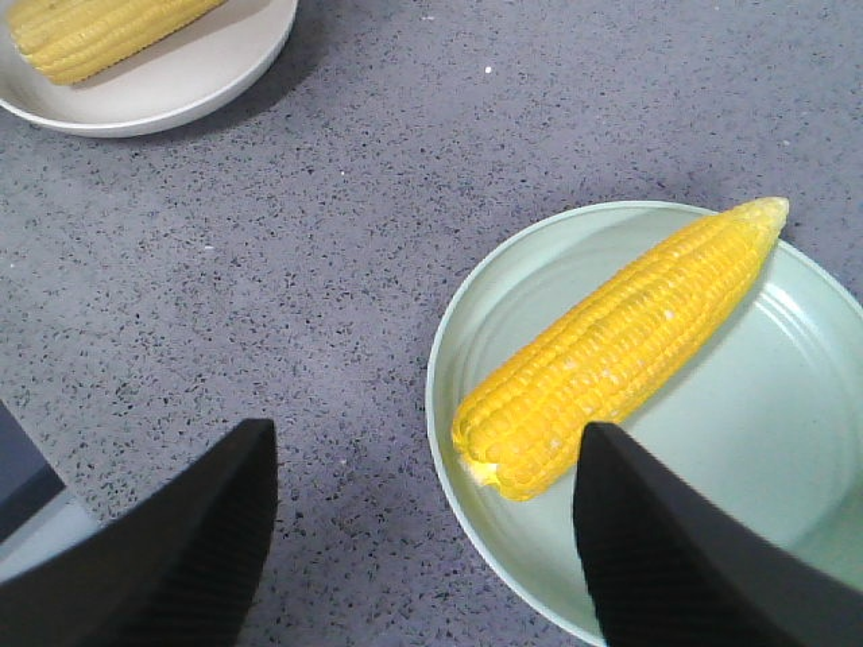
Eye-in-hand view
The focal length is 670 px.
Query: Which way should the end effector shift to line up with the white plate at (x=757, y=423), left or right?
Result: right
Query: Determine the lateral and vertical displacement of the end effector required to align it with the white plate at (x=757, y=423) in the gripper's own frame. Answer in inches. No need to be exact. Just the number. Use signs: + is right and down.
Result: (6, 3)
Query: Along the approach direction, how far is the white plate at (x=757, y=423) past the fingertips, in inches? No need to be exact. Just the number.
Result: 6
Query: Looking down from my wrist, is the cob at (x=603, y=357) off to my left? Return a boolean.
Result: False
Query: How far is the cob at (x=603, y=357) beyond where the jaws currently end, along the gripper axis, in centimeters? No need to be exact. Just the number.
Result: 13
